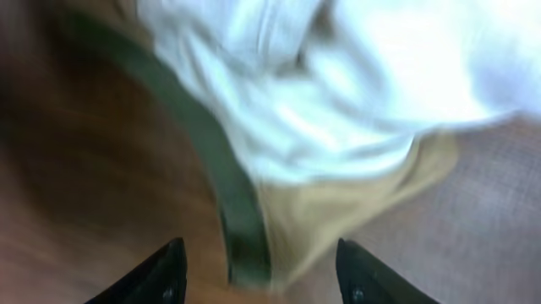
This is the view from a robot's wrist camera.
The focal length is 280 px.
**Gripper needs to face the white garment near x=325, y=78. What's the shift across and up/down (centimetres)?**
Right: 3 cm, then up: 5 cm

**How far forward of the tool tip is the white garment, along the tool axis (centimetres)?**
5 cm

